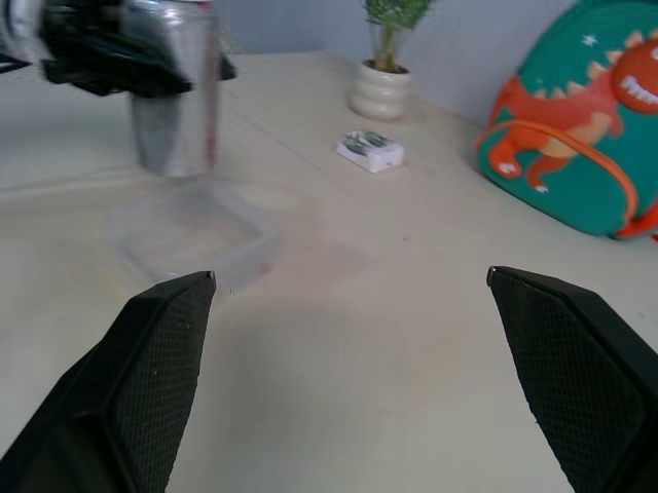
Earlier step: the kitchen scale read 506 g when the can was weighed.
How far are the box seen at (196, 231) and point (538, 109) from each other? -> About 43.3 cm.
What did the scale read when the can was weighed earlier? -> 506 g
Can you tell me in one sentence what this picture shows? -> Two dark gripper fingers frame a pale tabletop where another gripper holds a silver can above a clear plastic tray, with a potted plant, a small white box and a green bag with an orange dinosaur farther back.
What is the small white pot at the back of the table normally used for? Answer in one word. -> Planting
